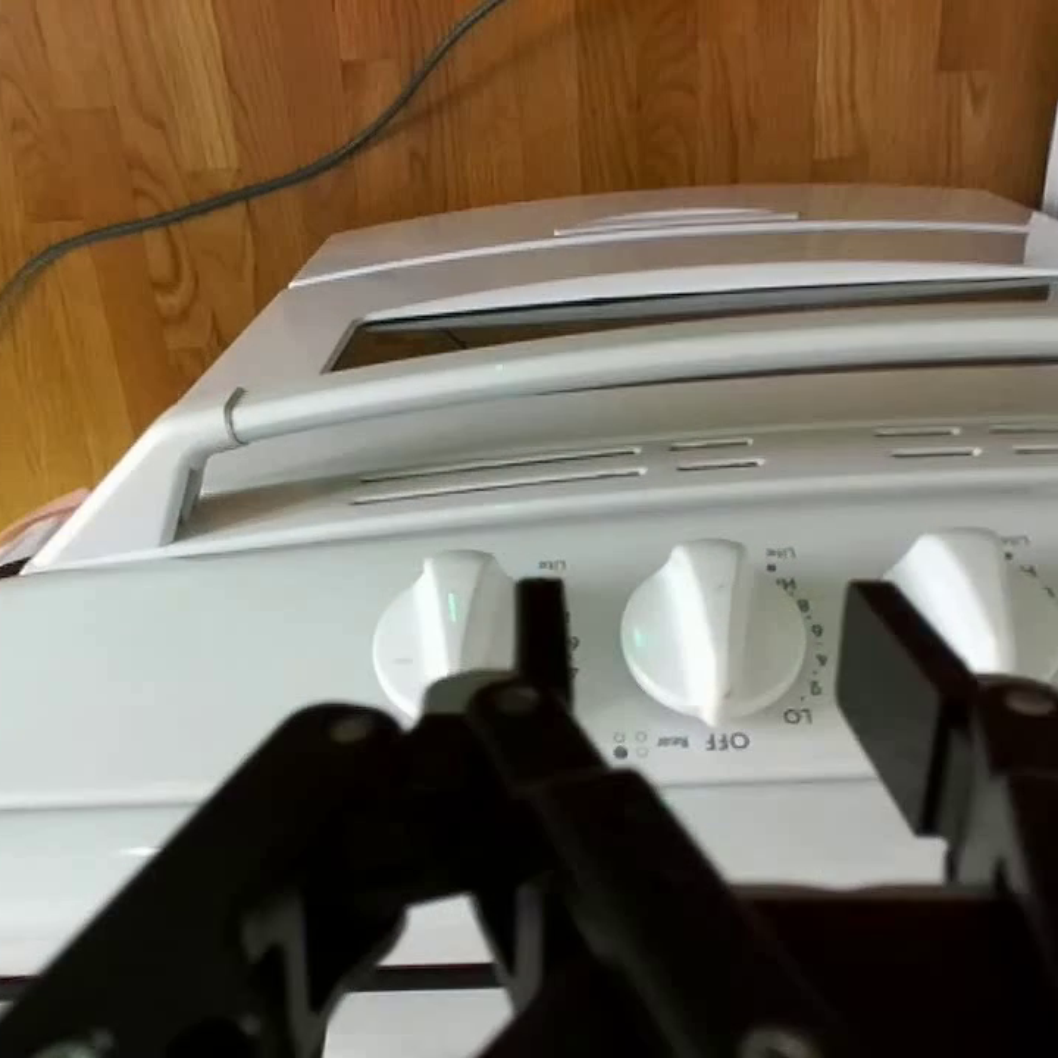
Q: the white knob at (713, 631), width
[mm] A rough figure will do. Just the number.
A: 47
